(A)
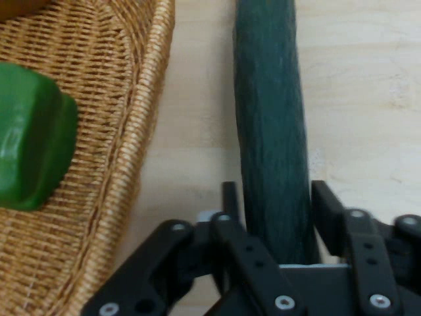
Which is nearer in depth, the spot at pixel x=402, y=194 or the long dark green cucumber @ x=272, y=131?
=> The long dark green cucumber @ x=272, y=131.
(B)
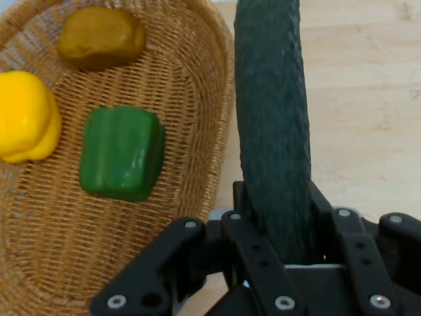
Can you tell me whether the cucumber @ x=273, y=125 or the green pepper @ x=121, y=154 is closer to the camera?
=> The cucumber.
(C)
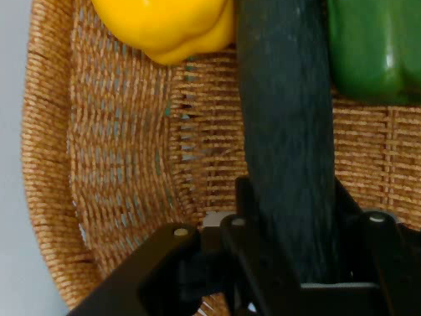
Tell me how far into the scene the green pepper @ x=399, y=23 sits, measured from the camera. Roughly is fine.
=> Approx. 7 inches.
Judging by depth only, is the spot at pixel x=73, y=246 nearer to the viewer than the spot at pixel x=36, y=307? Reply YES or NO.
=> YES.
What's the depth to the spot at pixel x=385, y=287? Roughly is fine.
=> Approx. 4 inches.
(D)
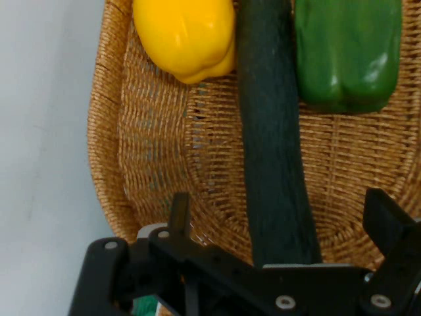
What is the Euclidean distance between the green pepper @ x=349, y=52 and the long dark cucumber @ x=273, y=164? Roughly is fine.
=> Approx. 3 inches.
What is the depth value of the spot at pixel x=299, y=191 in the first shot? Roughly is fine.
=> Approx. 7 inches.
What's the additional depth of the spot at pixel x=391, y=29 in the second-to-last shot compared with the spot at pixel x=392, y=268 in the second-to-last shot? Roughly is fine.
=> Approx. 3 inches.
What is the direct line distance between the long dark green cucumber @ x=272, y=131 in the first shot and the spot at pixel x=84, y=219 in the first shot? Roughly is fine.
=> Approx. 5 inches.
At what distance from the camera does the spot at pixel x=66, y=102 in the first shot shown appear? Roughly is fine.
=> Approx. 10 inches.
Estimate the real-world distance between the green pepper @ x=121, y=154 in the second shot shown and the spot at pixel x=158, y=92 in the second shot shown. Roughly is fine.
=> Approx. 4 inches.
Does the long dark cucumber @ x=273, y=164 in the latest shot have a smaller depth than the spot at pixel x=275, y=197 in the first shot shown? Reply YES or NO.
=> NO.
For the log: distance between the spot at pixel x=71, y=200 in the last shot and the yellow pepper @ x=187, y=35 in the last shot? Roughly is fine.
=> Approx. 7 inches.
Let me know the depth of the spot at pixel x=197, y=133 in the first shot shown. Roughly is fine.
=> Approx. 10 inches.
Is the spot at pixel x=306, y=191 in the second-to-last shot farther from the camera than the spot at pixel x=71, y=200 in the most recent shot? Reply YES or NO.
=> NO.
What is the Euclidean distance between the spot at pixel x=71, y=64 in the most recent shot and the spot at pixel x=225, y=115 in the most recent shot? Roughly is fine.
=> Approx. 6 inches.
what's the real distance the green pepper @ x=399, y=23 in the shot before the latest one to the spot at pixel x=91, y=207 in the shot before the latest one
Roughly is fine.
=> Approx. 6 inches.
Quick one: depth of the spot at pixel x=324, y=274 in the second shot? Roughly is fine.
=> Approx. 4 inches.
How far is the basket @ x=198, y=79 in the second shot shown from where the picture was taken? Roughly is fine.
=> Approx. 16 inches.
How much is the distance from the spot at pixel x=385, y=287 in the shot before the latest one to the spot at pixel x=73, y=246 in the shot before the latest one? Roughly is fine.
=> Approx. 6 inches.
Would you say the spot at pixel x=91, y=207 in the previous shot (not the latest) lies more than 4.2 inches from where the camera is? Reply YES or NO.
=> YES.
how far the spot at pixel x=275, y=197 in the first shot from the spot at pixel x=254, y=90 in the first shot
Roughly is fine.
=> Approx. 2 inches.
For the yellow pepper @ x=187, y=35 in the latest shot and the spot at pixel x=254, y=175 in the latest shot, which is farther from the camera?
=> The yellow pepper @ x=187, y=35 in the latest shot.
